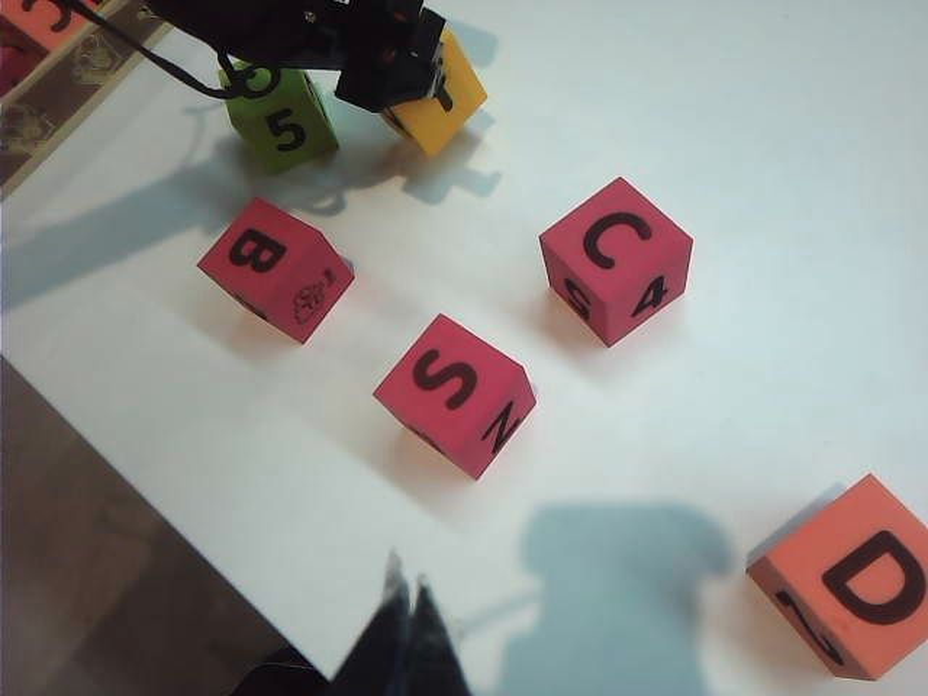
### How far are the tips of the gripper jaws from the block at (846, 576), in centimeters?
20.2 centimetres

